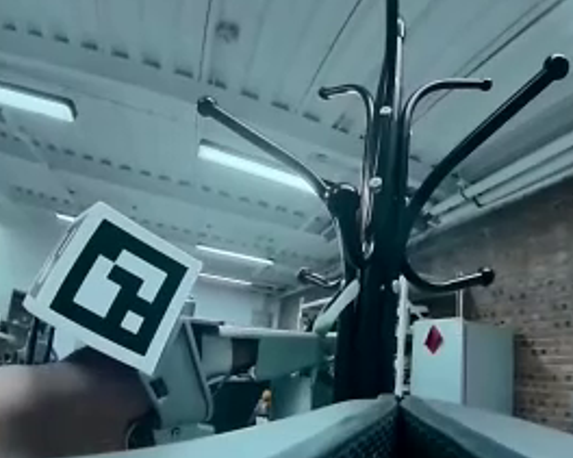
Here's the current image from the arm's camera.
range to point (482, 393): 1.67 m
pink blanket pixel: no pink blanket visible
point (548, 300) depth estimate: 1.69 m
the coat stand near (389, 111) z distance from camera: 0.33 m
